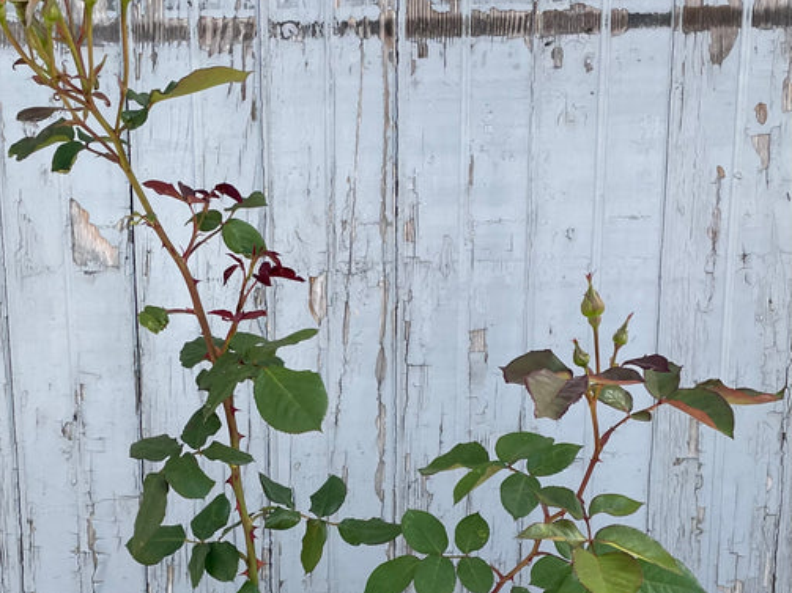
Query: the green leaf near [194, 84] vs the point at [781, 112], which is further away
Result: The point at [781, 112] is further.
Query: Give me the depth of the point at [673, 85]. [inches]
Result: Roughly 89.3 inches.
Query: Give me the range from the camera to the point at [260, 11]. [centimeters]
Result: 226.5 centimeters, roughly.
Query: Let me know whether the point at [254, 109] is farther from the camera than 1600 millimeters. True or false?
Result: true
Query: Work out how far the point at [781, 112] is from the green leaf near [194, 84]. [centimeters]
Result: approx 87.9 centimeters
